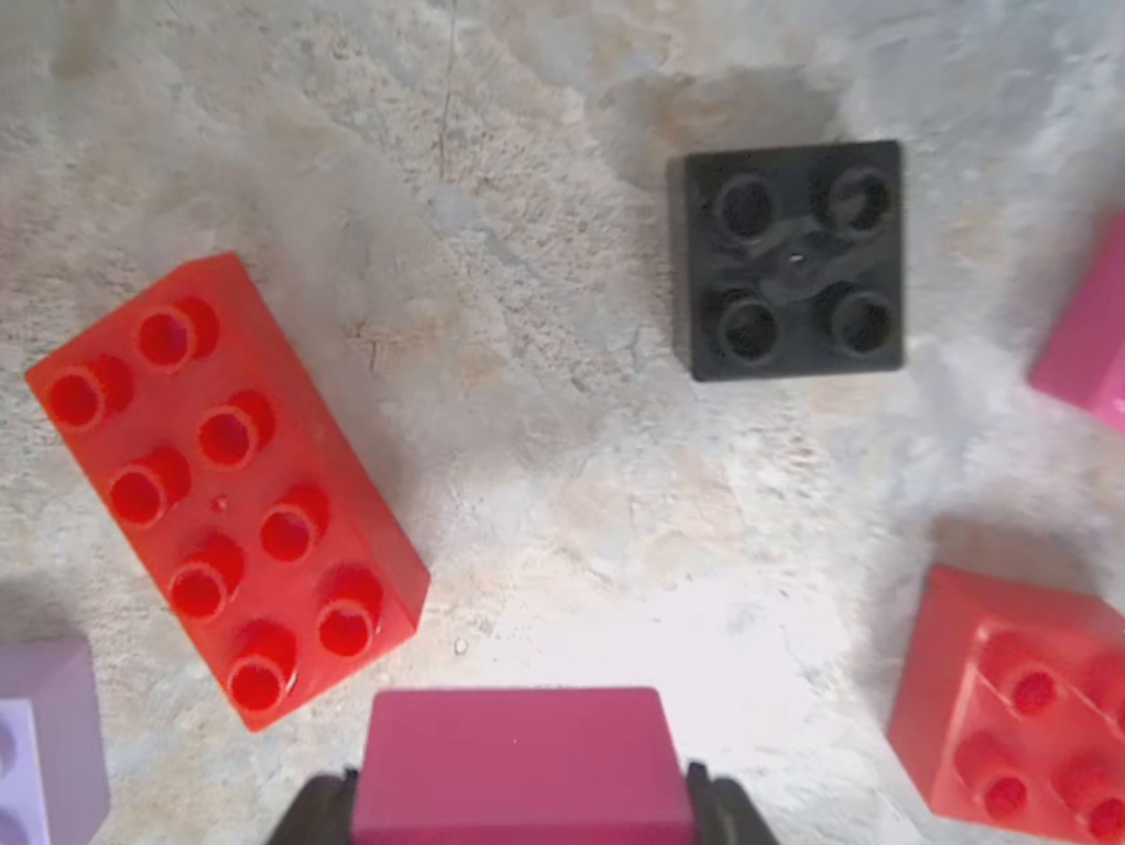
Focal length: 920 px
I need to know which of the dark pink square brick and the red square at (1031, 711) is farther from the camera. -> The red square.
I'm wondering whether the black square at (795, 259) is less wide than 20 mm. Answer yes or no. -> no
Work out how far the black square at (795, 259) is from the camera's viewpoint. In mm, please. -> The black square at (795, 259) sits about 128 mm away.
